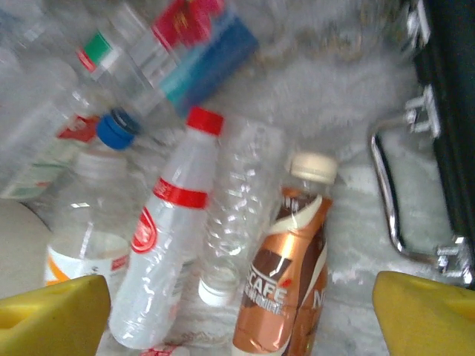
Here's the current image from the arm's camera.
Question: If the robot collected items in top-down order as shown in the photo, which of the blue-capped bottle at column 116, row 130 or the coffee bottle at column 286, row 297 would be collected earlier?
Options: the coffee bottle | the blue-capped bottle
Answer: the blue-capped bottle

Question: To help a person at the camera spot the red-capped bottle at column 168, row 252, should I tell them it's right or left of the orange-labelled bottle at column 78, row 248?
Options: left | right
Answer: right

Question: Would moving the coffee bottle at column 286, row 297 a bit to the left, as the camera sees it, bring it sideways closer to the red-capped bottle at column 168, row 252?
Options: yes | no
Answer: yes

Question: If the coffee bottle at column 286, row 297 and the orange-labelled bottle at column 78, row 248 swapped places, would the coffee bottle at column 286, row 297 end up farther left in the picture?
Options: yes | no
Answer: yes

